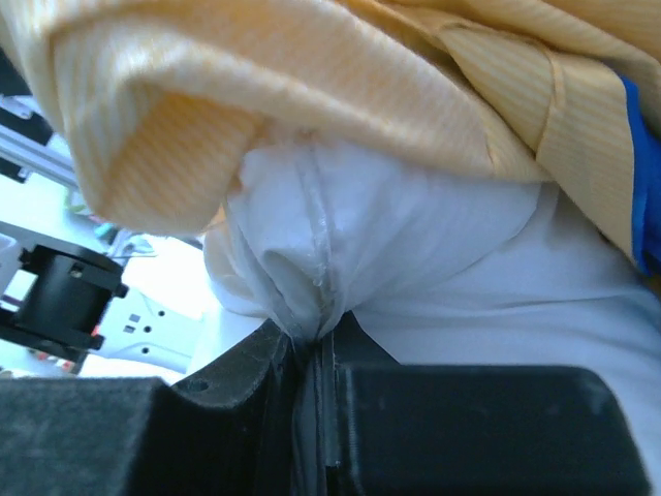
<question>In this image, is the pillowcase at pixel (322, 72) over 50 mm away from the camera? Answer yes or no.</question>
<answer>yes</answer>
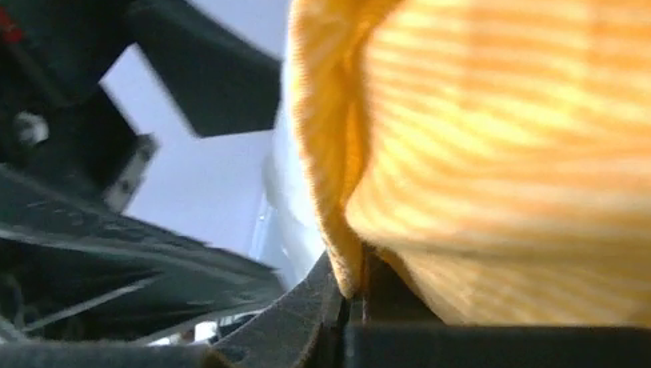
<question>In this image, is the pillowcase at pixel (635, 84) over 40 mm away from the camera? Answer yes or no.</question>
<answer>yes</answer>
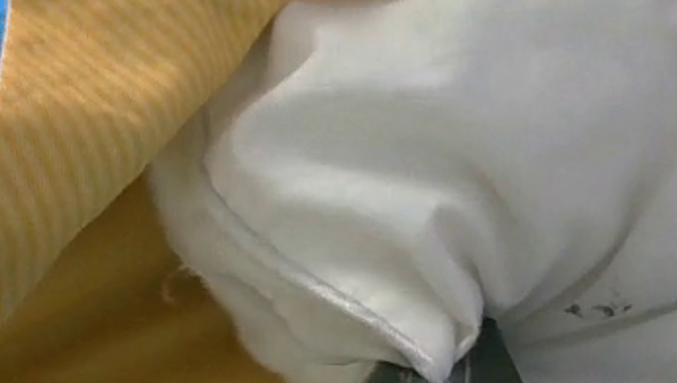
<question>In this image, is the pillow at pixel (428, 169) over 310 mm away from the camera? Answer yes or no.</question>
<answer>no</answer>
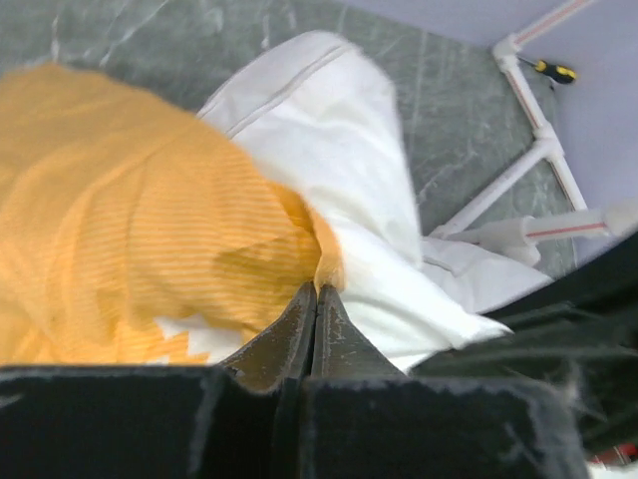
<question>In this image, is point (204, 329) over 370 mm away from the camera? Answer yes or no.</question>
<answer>no</answer>
